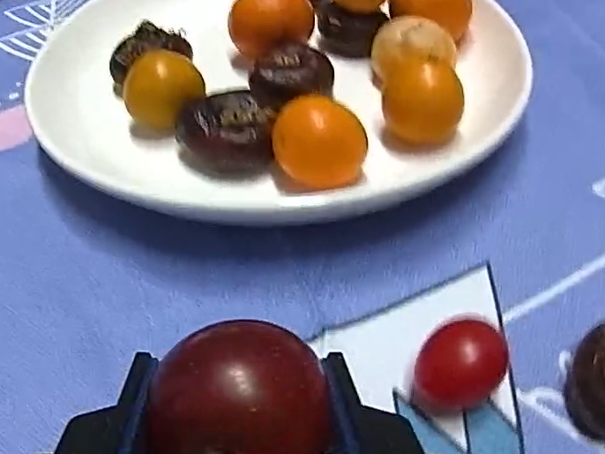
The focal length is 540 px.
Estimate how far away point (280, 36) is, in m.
0.26
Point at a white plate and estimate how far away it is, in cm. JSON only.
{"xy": [79, 123], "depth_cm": 25.2}
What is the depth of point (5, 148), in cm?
27.8
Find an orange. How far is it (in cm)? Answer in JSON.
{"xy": [320, 139], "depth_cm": 19.5}
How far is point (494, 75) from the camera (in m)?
0.24
